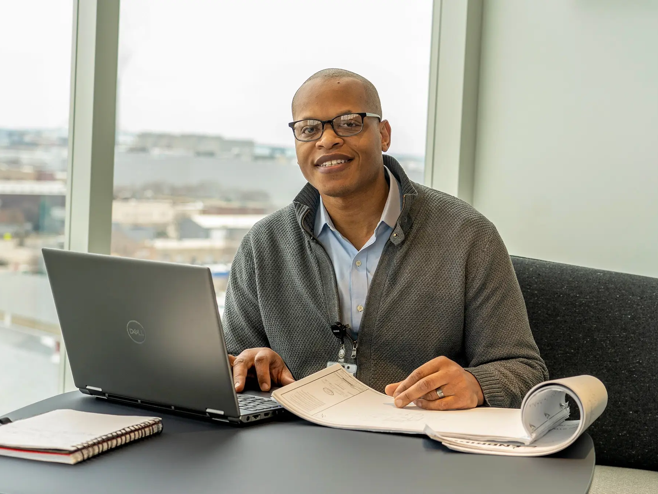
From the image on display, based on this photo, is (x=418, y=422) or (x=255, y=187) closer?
(x=418, y=422)

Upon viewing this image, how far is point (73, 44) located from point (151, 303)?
114cm

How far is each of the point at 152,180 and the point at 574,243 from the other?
4.83 feet

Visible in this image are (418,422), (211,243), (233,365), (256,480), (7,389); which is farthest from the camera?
(211,243)

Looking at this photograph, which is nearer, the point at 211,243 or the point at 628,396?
the point at 628,396

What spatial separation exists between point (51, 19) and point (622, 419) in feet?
6.17

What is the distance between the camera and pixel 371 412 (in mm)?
1355

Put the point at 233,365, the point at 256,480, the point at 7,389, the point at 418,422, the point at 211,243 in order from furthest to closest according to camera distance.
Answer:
the point at 211,243 → the point at 7,389 → the point at 233,365 → the point at 418,422 → the point at 256,480

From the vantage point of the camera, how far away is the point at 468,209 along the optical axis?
6.44ft

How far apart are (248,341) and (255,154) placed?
80cm

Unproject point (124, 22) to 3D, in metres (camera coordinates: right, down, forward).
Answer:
(-0.58, -0.63, 2.18)

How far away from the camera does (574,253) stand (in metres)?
2.72

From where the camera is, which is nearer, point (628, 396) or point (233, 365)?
point (233, 365)

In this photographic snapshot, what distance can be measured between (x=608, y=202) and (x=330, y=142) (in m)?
1.21

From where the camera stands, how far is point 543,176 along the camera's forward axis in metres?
2.81

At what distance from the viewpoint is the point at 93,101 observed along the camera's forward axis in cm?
206

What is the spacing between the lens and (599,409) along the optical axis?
1.22 metres

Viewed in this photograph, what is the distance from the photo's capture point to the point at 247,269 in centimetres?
204

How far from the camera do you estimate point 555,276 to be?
7.33ft

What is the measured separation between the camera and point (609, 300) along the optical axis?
84.0 inches

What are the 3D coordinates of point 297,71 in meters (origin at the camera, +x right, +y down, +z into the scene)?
(-0.11, -0.62, 2.73)

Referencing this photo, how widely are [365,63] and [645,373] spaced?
5.21ft

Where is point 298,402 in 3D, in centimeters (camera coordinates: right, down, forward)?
(-5, 28, 136)
